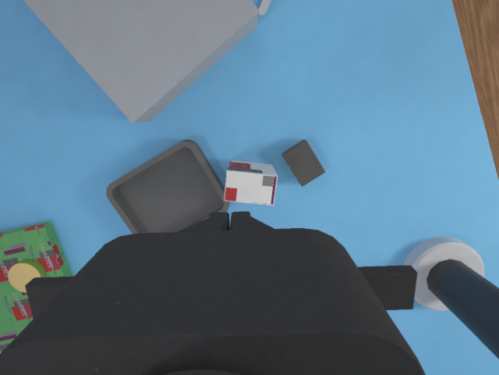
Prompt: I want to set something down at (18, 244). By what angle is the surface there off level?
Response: 0°

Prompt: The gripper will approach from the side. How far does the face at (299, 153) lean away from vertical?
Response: 90°

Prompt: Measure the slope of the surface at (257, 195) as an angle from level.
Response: 0°

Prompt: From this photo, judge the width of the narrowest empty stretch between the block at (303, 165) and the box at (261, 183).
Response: 15mm

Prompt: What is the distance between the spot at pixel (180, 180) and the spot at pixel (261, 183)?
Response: 107mm

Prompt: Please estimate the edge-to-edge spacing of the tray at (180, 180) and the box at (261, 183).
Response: 4mm

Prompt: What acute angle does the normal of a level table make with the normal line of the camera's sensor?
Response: 14°

